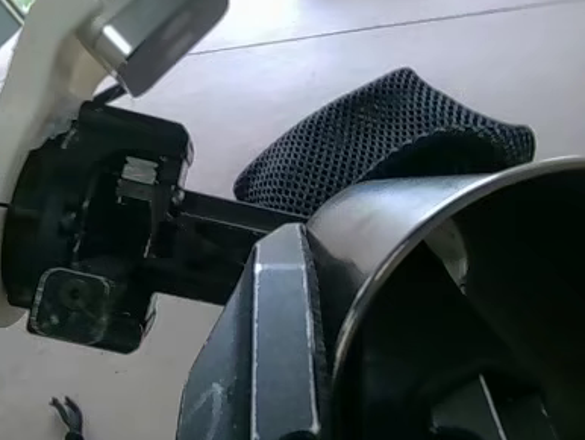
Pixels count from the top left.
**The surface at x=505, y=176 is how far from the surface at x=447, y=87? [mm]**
Around 213 millimetres.

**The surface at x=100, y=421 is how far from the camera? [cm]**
Around 23.5 centimetres.

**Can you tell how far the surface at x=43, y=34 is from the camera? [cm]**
Around 13.5 centimetres.

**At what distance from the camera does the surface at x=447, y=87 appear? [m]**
Around 0.266 metres.

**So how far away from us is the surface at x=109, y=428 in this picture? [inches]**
Around 9.1 inches.

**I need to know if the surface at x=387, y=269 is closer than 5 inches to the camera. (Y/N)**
Y.

